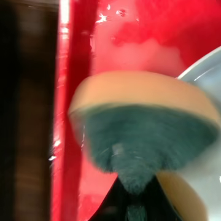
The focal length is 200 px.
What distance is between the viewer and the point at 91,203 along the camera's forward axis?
0.155 metres

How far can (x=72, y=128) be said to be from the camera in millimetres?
136

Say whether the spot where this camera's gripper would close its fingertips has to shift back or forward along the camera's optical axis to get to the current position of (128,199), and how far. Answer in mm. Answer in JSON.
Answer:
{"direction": "back", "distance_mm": 19}

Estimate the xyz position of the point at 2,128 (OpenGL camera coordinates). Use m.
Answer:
(-0.072, -0.012, -0.144)

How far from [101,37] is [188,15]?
0.052 m

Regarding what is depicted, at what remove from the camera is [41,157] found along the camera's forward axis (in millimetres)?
147

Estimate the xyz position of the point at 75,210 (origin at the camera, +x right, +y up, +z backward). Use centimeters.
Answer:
(-2.6, -7.7, -15.8)

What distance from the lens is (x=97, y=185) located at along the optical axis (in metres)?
0.149

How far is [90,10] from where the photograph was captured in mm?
113

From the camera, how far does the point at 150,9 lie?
11.0cm

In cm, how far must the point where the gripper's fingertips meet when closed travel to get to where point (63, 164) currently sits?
6.5

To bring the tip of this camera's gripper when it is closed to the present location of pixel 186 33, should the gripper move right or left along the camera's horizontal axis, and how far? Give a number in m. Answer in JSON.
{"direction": "right", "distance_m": 0.031}

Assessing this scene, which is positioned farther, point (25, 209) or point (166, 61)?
point (25, 209)

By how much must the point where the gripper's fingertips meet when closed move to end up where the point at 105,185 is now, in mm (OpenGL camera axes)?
(-16, -21, -54)

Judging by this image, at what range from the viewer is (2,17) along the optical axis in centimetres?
12.1

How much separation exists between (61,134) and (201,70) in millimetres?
98

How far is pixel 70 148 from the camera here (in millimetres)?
140

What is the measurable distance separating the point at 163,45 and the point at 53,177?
118 mm

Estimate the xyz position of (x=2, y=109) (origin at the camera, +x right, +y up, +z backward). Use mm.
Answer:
(-69, 1, -139)

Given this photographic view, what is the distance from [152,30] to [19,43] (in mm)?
78

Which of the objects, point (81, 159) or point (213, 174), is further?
point (81, 159)

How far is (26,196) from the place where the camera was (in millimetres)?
159

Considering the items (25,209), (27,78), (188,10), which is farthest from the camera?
(25,209)

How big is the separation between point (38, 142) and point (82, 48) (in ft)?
0.232

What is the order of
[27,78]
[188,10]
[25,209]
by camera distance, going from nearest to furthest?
[188,10] → [27,78] → [25,209]

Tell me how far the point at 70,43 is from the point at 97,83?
0.027 m
